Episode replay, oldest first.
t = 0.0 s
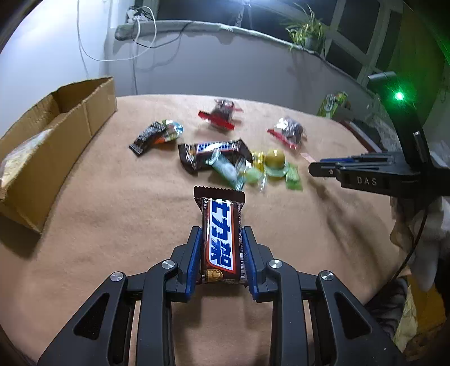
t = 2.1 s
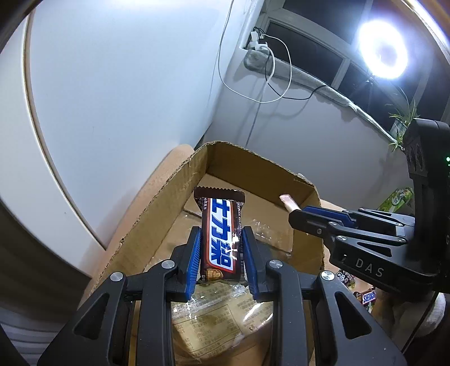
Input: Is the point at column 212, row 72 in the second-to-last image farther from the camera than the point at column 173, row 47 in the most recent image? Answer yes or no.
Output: yes
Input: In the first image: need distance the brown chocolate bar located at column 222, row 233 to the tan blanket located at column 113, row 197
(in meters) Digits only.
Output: 0.111
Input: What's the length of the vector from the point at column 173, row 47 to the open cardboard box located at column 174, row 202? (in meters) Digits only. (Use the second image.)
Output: 0.186
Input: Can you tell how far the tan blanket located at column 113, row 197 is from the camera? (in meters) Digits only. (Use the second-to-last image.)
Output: 0.142
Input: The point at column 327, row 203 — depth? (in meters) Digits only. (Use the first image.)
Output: 0.192
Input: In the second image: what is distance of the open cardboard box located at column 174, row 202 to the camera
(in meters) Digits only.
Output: 0.185
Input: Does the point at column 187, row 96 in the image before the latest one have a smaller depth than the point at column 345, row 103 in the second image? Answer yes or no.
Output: yes
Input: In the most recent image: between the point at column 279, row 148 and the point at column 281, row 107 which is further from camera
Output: point at column 279, row 148
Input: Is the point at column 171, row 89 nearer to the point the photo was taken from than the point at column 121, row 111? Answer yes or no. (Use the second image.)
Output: no
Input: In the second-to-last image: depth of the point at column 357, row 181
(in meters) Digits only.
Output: 0.113
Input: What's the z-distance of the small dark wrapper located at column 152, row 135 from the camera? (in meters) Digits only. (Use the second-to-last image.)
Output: 0.189
